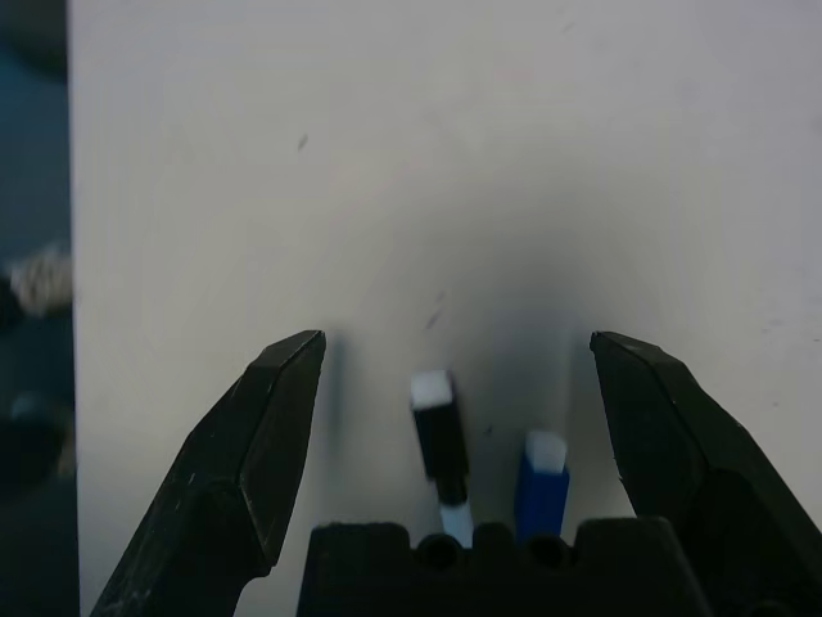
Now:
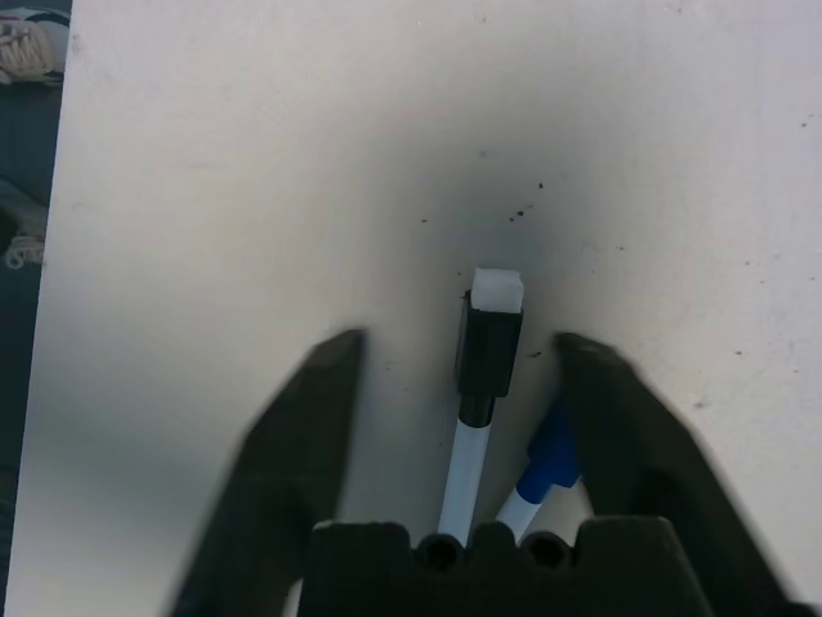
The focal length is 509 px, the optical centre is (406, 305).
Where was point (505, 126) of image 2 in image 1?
[384, 263]
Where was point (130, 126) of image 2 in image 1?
[117, 340]
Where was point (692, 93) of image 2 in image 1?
[512, 201]
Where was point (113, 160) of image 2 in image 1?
[110, 367]
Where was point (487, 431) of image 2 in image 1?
[467, 505]
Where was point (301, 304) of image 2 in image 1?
hidden
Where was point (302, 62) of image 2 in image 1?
[227, 262]
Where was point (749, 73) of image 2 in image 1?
[546, 177]
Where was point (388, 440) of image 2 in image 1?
hidden
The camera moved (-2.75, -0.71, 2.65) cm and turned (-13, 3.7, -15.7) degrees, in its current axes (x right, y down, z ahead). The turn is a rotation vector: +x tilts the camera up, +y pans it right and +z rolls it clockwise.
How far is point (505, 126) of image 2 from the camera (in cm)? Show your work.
Match in image 1: (384, 263)
Lens distortion: small
Corrected for the turn = (384, 263) rotated by (13, -3.7, 15.7) degrees = (379, 134)
Shift in x = 379 - 505 = -126 px
Pixels from centre = 379 - 406 = -27 px
Depth = (focal length · move right - pixels from centre · move ahead) / shift = (509 · (-2.75) - (-27) · 2.65) / (-126) = (-1399.75 - (-71.55)) / (-126) = -1328.2 / (-126) = 10.5 cm
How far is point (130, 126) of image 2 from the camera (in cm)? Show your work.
Match in image 1: (117, 340)
Lens distortion: small
Corrected for the turn = (117, 340) rotated by (13, -3.7, 15.7) degrees = (81, 134)
Shift in x = 81 - 130 = -49 px
Pixels from centre = 81 - 406 = -325 px
Depth = (focal length · move right - pixels from centre · move ahead) / shift = (509 · (-2.75) - (-325) · 2.65) / (-49) = (-1399.75 - (-861.25)) / (-49) = -538.5 / (-49) = 11.0 cm
